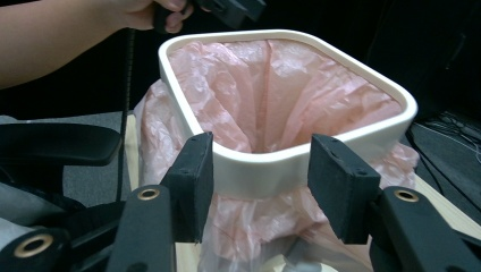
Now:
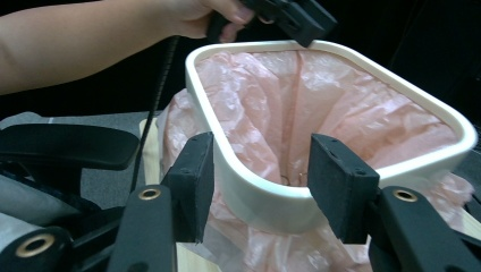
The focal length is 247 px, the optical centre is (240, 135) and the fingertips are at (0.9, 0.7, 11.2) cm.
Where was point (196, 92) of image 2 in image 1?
[169, 79]
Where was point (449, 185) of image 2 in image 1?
[399, 153]
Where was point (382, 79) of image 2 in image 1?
[343, 64]
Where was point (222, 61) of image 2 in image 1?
[194, 50]
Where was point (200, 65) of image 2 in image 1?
[173, 54]
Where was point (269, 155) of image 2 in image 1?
[239, 135]
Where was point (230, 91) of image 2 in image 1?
[199, 75]
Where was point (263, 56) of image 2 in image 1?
[234, 45]
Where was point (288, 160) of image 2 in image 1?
[264, 144]
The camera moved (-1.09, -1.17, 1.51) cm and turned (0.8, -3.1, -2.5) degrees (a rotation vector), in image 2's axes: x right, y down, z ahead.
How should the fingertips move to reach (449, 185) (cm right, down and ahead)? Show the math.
In image 1: (399, 153)
Lens distortion: small
With the camera's turn undone = (399, 153) rotated by (-0.8, 3.1, 2.5) degrees = (418, 165)
Disparity in x = 418 − 449 = -31 px
Pixels from centre = 418 − 240 = 178 px
Depth = (focal length × move right − pixels from centre × move ahead) ÷ disparity = (247 × (-1.09) − 178 × 1.51) ÷ (-31) = (-269.23 − 268.78) ÷ (-31) = -538.01 ÷ (-31) = 17.4 cm
Right of the camera ≈ 14.9 cm
Down from the camera ≈ 3.5 cm
Offset = (right, down, depth) − fingertips = (14.9, 3.5, 17.4) − (0.9, 0.7, 11.2) = (14.0, 2.8, 6.2) cm
Between the fingers? no
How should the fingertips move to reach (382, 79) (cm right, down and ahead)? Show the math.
In image 1: (343, 64)
Lens distortion: small
With the camera's turn undone = (343, 64) rotated by (-0.8, 3.1, 2.5) degrees = (362, 71)
Disparity in x = 362 − 382 = -20 px
Pixels from centre = 362 − 240 = 122 px
Depth = (focal length × move right − pixels from centre × move ahead) ÷ disparity = (247 × (-1.09) − 122 × 1.51) ÷ (-20) = (-269.23 − 184.22) ÷ (-20) = -453.45 ÷ (-20) = 22.7 cm
Right of the camera ≈ 13.3 cm
Down from the camera ≈ -5.1 cm
Offset = (right, down, depth) − fingertips = (13.3, -5.1, 22.7) − (0.9, 0.7, 11.2) = (12.4, -5.8, 11.5) cm
Between the fingers? no
